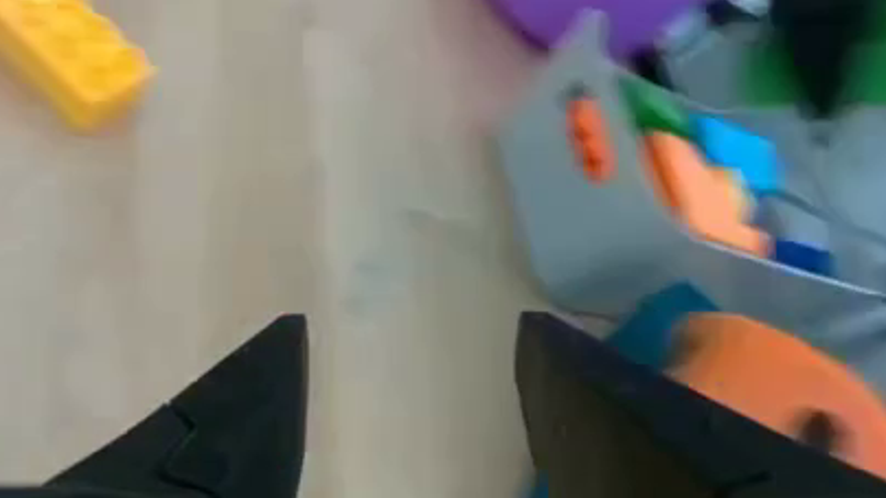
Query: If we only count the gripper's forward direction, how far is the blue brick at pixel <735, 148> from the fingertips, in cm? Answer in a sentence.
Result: For the fingertips to be even with the blue brick at pixel <735, 148>, the arm must advance 28.2 centimetres.
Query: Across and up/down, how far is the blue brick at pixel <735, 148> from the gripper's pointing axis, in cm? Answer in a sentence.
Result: To line the gripper up with the blue brick at pixel <735, 148> in its own frame, it should move 20.5 centimetres to the right and 4.4 centimetres down.
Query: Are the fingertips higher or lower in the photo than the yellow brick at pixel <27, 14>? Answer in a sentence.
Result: The fingertips are lower in the photo.
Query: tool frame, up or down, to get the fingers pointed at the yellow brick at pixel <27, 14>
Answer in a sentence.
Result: In the gripper frame, the vertical direction toward the yellow brick at pixel <27, 14> is up.
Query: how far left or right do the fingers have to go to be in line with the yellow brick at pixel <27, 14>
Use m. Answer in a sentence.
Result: I need to move sideways to line up with the yellow brick at pixel <27, 14>, and the move is 0.118 metres to the left.
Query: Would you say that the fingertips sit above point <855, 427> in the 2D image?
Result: Yes.
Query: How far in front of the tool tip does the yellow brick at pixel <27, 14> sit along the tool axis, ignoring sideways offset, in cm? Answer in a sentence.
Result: The forward offset of the yellow brick at pixel <27, 14> from the gripper's fingertips along the approach axis is 15.4 centimetres.
